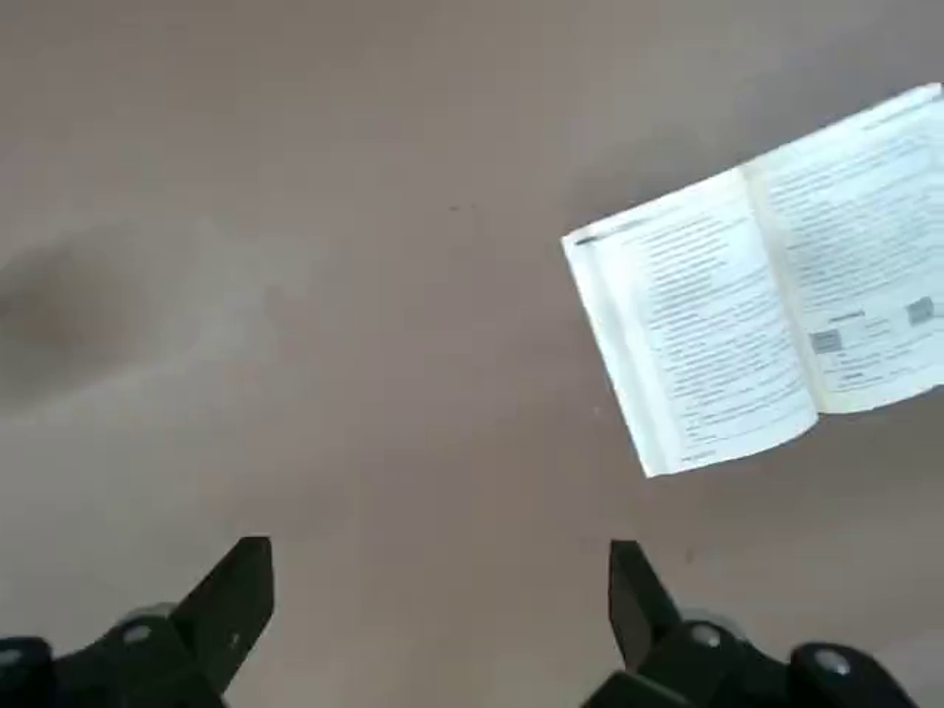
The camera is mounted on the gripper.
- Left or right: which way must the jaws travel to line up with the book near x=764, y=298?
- right
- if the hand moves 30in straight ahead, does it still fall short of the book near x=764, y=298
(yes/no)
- no
